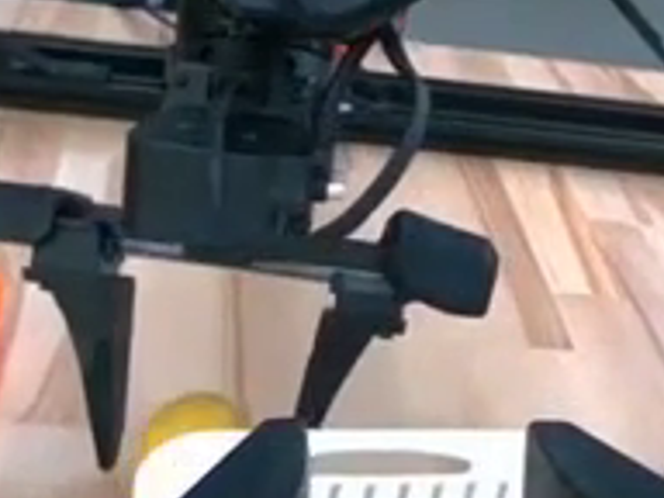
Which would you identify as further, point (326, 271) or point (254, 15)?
point (326, 271)

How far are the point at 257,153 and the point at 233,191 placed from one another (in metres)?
0.017

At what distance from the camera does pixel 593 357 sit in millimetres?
547

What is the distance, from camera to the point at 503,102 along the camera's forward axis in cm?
76.1

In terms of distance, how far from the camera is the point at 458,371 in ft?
1.703

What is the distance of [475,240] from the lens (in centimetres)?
38.4

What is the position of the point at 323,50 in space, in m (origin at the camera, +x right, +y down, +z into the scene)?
(-0.003, -0.064, 0.365)

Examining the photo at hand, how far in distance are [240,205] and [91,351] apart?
7.9cm

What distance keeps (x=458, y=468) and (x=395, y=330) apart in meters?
0.059

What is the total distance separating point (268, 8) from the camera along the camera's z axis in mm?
324

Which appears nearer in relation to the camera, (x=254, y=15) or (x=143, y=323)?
(x=254, y=15)

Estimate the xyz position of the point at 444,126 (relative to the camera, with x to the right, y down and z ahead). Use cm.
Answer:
(7.1, -7.7, 71.7)

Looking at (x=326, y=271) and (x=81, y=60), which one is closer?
(x=326, y=271)

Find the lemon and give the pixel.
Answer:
(195,409)

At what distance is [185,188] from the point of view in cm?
36.4

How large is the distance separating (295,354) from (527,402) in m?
0.107

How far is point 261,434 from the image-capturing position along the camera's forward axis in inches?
3.88

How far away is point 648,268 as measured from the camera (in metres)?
0.630
